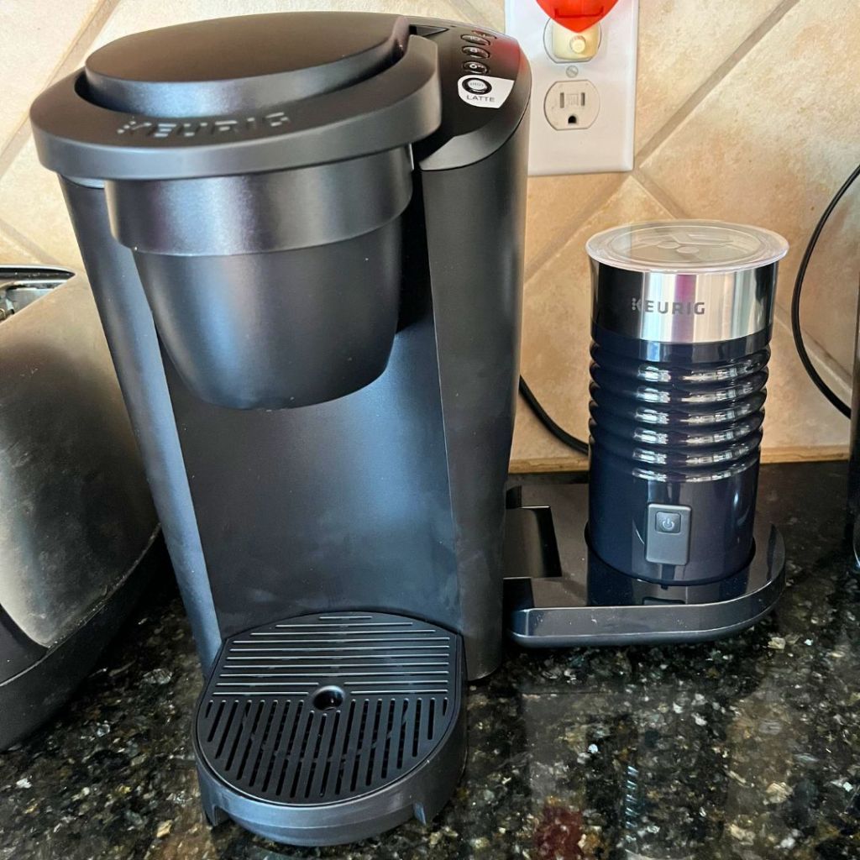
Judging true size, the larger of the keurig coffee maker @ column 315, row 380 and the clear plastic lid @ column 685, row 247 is the keurig coffee maker.
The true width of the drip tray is one hundred twenty-four millimetres.
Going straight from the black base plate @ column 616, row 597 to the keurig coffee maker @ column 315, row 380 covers two hundred thirty-three millimetres.
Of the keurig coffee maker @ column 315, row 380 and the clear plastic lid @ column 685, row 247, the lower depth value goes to the keurig coffee maker.
